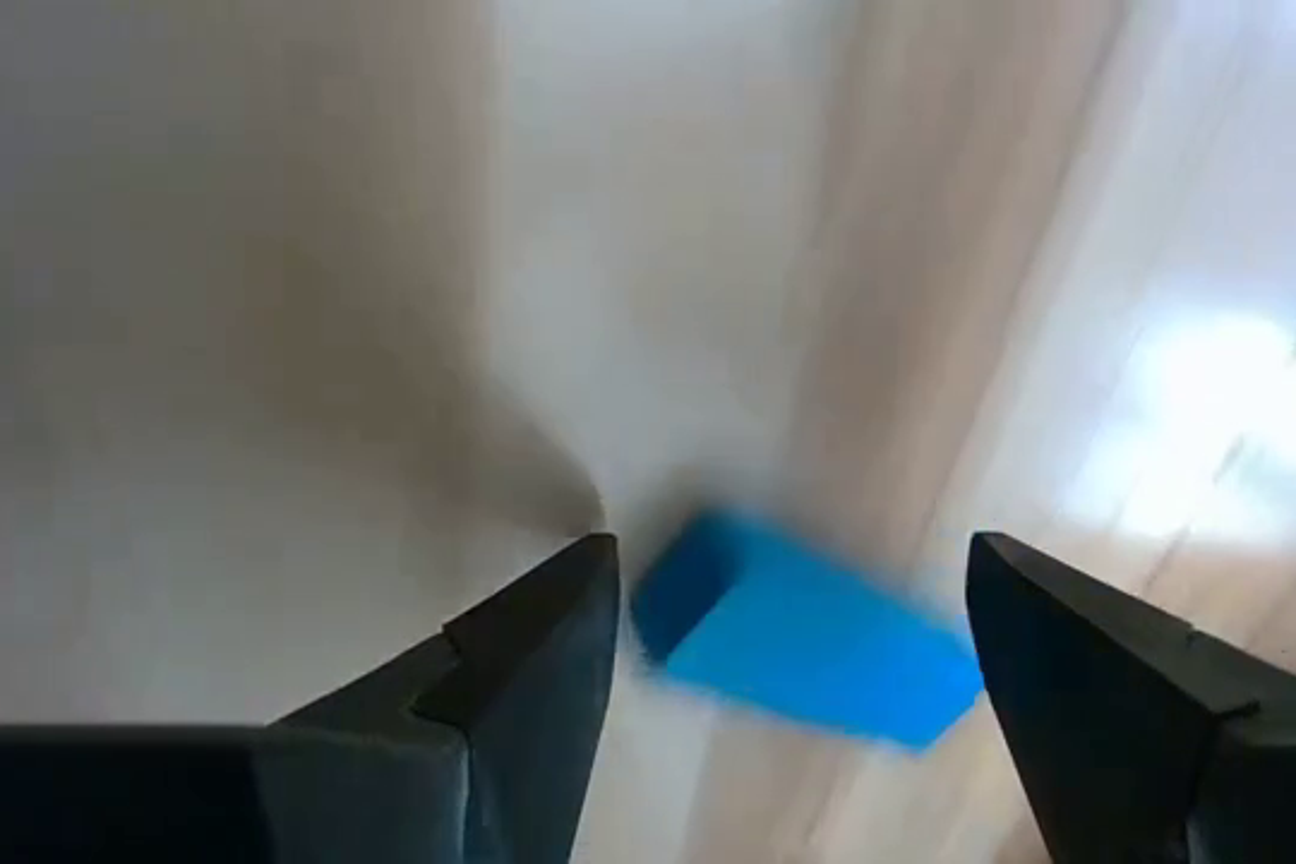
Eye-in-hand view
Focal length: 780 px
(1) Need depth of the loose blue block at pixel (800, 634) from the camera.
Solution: The range from the camera to the loose blue block at pixel (800, 634) is 12.3 cm.
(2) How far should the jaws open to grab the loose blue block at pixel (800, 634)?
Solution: For the loose blue block at pixel (800, 634), the width is 2.9 cm.
